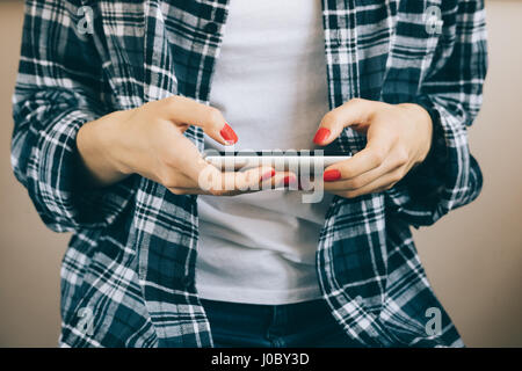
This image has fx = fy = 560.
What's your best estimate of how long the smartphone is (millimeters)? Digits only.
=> 132
